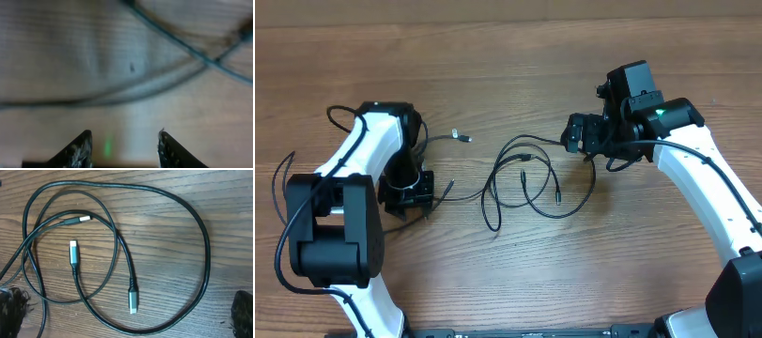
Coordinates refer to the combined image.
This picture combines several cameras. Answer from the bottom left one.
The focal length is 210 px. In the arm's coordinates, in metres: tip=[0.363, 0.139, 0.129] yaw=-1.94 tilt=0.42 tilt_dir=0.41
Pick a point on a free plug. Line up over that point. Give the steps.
Free plug: pixel (73, 252)
Going straight down, the gripper lands at: (170, 240)
Gap right in the image ≈ -0.118 m
Gap up in the image ≈ -0.022 m
Image right, in the arm's axes = (cos(yaw), sin(yaw)) = (cos(-1.94), sin(-1.94)) = (-0.361, -0.933)
Image up, in the arm's axes = (-sin(yaw), cos(yaw)) = (0.933, -0.361)
Move = gap right * image right + gap up * image up = -0.118 * (-0.361, -0.933) + (-0.022) * (0.933, -0.361) = (0.022, 0.118) m
Target = tip + move = (0.363, 0.139) + (0.022, 0.118) = (0.385, 0.257) m
Distance to move = sqrt(0.022^2 + 0.118^2) = 0.120 m
Lined up to begin with (within 0.02 m)? 0.120 >= 0.02, so no
